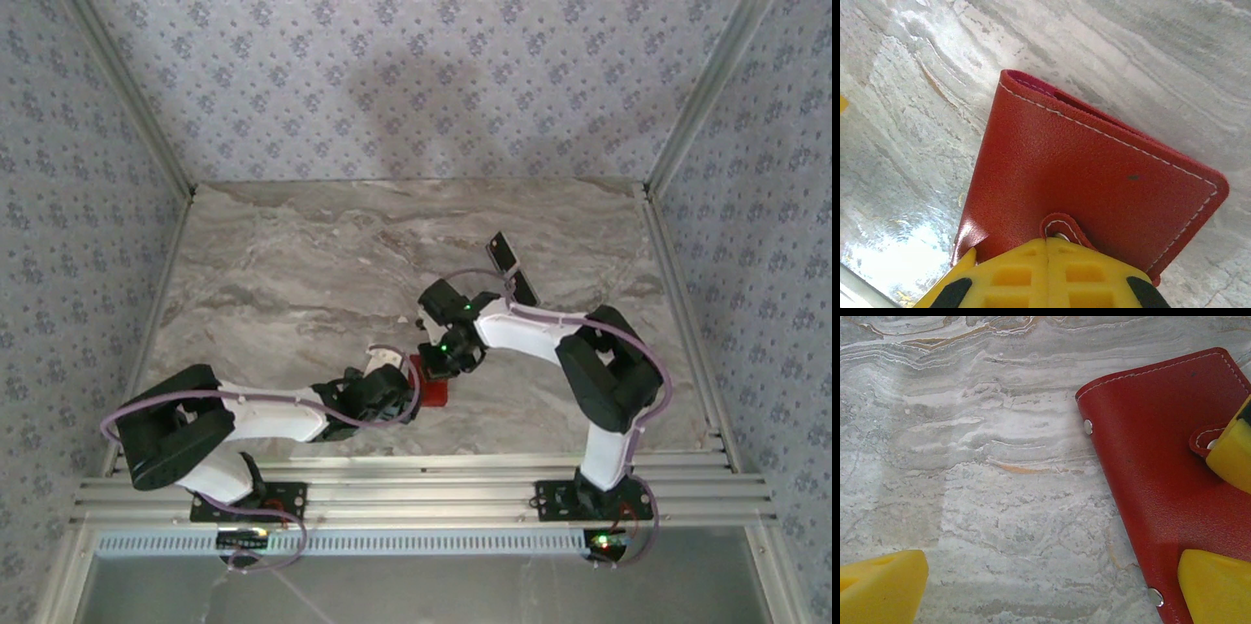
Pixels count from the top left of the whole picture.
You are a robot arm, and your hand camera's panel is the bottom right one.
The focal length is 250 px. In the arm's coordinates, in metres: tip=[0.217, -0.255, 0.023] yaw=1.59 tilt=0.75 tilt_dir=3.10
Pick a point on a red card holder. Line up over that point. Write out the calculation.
Red card holder: pixel (1167, 476)
Spot straight below the gripper: (1050, 563)
Error right in the image: about 0.045 m
Error up in the image: about 0.032 m
Image right, in the arm's axes = (cos(yaw), sin(yaw)) = (cos(1.59), sin(1.59)) = (-0.019, 1.000)
Image up, in the arm's axes = (-sin(yaw), cos(yaw)) = (-1.000, -0.019)
Move = error right * image right + error up * image up = 0.045 * (-0.019, 1.000) + 0.032 * (-1.000, -0.019) = (-0.033, 0.044) m
Target = tip + move = (0.217, -0.255) + (-0.033, 0.044) = (0.184, -0.211) m
Length of the move = sqrt((-0.033)^2 + 0.044^2) = 0.055 m
Lined up before moving (within 0.02 m)? 0.055 >= 0.02, so no
